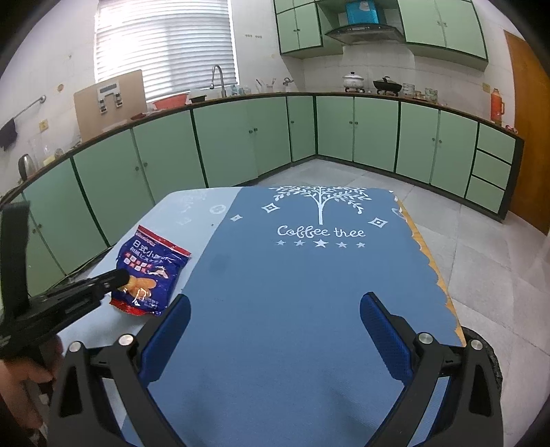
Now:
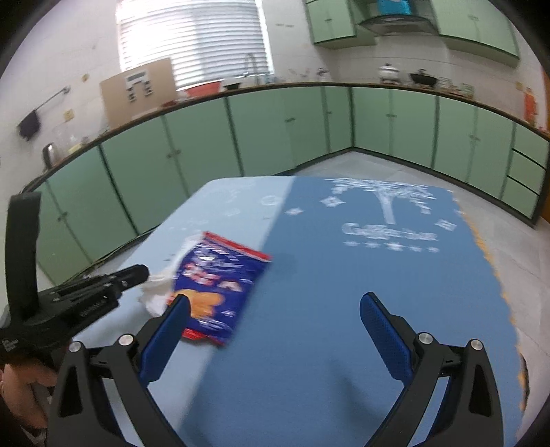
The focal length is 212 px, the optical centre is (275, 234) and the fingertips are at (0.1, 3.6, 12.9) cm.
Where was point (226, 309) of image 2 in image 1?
[160, 292]
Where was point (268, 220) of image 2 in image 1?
[215, 227]
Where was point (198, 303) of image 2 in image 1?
[137, 287]
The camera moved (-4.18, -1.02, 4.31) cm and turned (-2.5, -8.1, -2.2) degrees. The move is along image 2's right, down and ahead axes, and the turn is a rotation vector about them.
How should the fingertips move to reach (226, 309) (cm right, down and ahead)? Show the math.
Same point in image 1: (160, 292)
Lens distortion: too large to triangulate
Estimated depth ≈ 18.3 cm
Right of the camera ≈ -4.5 cm
Down from the camera ≈ 7.0 cm
From the fingertips = (right, down, depth) − fingertips = (-4.5, 7.0, 18.3) − (0.1, 3.6, 12.9) = (-4.6, 3.4, 5.4) cm
Would closing now pinch that exact spot? no
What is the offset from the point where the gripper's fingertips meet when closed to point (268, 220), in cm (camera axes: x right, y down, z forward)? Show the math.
Same point in image 1: (215, 227)
Lens distortion: too large to triangulate
Estimated depth ≈ 30.9 cm
Right of the camera = (x − centre x) × depth ÷ focal length = (268 − 275) × 30.9 ÷ 212 = -1.0 cm
Down from the camera = (y − centre y) × depth ÷ focal length = (220 − 234) × 30.9 ÷ 212 = -2.0 cm
From the fingertips = (right, down, depth) − fingertips = (-1.0, -2.0, 30.9) − (0.1, 3.6, 12.9) = (-1.1, -5.6, 18.0) cm
Would closing now pinch that exact spot? no
